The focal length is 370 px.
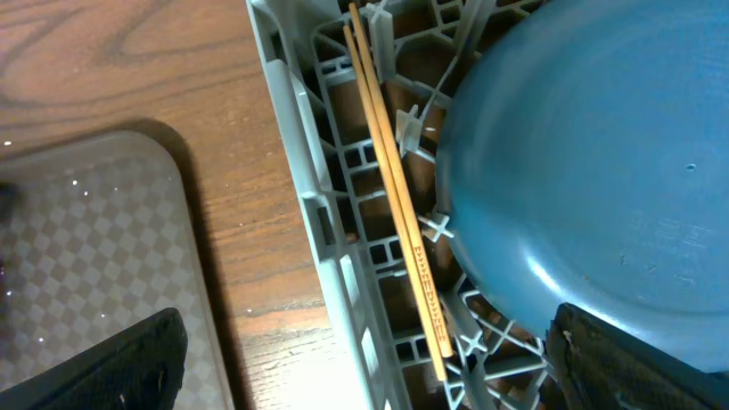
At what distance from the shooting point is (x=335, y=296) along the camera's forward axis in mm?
166

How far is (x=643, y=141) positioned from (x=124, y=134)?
12.65 inches

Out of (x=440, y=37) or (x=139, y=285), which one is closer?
(x=440, y=37)

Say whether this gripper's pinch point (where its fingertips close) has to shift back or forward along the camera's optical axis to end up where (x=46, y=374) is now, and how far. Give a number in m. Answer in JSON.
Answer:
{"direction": "back", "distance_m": 0.032}

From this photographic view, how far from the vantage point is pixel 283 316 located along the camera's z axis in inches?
10.66

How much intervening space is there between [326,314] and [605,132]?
204mm

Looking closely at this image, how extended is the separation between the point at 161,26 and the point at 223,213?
0.506 ft

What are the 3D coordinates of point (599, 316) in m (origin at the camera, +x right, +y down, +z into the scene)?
(0.103, 0.049, 0.159)

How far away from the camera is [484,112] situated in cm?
17.1

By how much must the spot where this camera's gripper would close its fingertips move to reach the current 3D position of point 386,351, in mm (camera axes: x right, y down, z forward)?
(16, 56, 131)

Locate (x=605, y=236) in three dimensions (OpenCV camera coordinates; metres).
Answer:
(0.104, 0.014, 0.155)

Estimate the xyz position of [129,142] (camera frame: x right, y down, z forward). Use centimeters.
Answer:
(-17.6, -4.6, 27.8)

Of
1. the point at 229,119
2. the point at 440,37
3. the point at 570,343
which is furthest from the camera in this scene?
the point at 229,119

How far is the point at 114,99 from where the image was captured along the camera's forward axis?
0.943ft

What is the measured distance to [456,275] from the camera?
0.822ft

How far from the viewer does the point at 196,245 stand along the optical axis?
0.911 ft

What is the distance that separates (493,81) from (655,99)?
64mm

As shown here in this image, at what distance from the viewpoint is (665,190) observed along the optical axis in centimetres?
15.0

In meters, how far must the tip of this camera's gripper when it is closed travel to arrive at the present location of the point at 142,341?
0.049

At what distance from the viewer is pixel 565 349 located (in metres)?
0.089

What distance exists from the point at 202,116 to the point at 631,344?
28.7 centimetres

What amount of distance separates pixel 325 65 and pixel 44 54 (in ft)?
0.769

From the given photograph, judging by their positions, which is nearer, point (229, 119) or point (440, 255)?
point (440, 255)

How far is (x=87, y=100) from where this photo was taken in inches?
11.40

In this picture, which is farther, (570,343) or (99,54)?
(99,54)

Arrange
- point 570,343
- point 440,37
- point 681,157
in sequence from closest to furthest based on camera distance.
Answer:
point 570,343 → point 681,157 → point 440,37

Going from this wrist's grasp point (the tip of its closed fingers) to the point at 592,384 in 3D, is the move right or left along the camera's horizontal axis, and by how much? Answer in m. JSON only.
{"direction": "right", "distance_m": 0.051}
